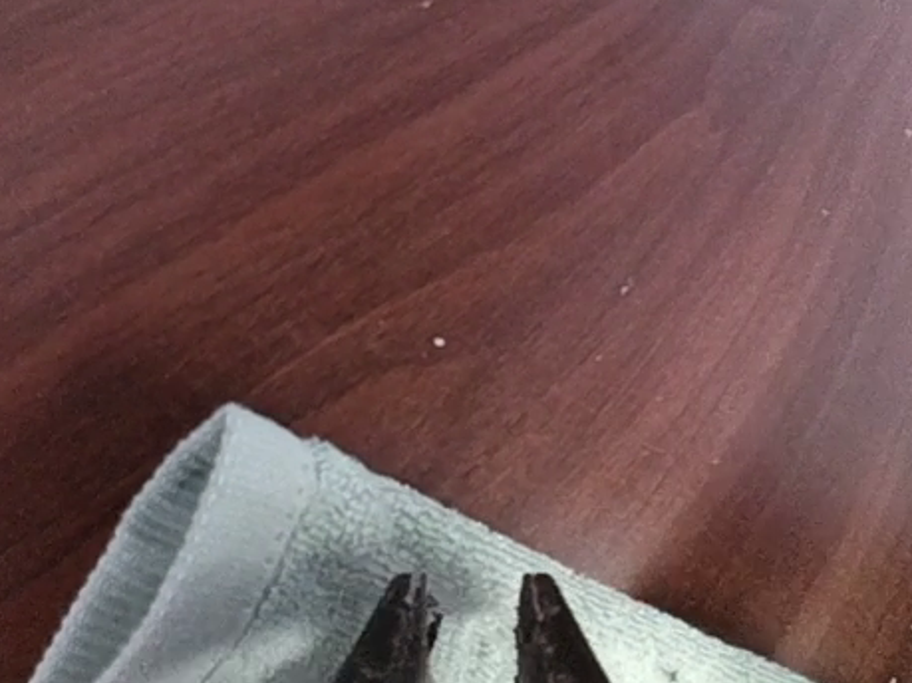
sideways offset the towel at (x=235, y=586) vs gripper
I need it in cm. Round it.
left 3cm
